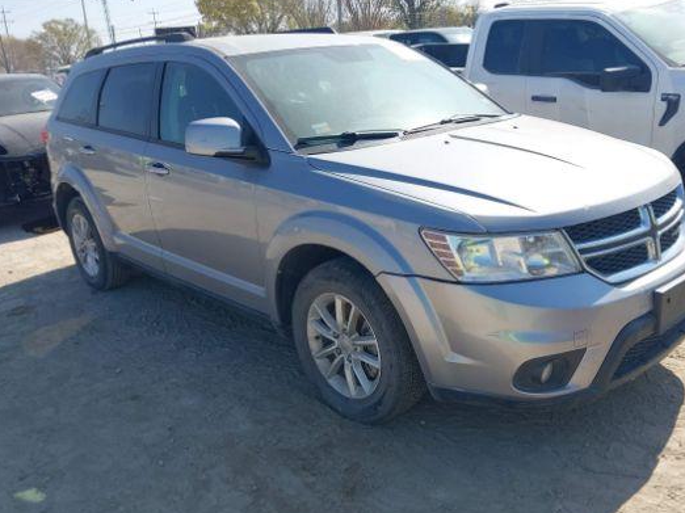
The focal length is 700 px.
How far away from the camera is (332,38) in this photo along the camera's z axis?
4399mm

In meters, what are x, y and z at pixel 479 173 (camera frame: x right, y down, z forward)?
(0.60, -0.36, 3.01)

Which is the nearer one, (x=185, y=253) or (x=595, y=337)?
(x=595, y=337)

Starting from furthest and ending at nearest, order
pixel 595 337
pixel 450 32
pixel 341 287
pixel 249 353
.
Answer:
pixel 450 32
pixel 249 353
pixel 341 287
pixel 595 337

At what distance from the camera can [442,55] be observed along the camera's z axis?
12794 millimetres

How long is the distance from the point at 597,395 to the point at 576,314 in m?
0.41

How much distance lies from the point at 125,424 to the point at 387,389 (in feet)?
4.70

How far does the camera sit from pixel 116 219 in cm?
501

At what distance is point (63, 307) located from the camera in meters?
5.43

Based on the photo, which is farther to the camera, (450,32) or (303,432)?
(450,32)

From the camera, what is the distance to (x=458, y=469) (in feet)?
9.76

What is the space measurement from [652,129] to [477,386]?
4.20 meters

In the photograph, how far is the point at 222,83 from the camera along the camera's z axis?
12.5 ft

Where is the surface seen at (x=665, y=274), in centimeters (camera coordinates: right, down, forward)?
(138, 8, 291)

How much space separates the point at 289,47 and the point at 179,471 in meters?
2.41

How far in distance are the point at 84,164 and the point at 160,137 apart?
118cm

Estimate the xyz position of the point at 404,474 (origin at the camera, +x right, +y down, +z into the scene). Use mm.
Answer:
(268, 934, 2979)

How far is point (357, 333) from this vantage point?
3.26 meters

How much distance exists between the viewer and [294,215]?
3.32 metres

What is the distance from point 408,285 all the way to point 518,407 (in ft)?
2.17

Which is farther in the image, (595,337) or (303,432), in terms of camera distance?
(303,432)

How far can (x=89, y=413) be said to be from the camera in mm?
3764

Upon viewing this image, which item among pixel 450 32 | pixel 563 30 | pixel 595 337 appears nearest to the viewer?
pixel 595 337
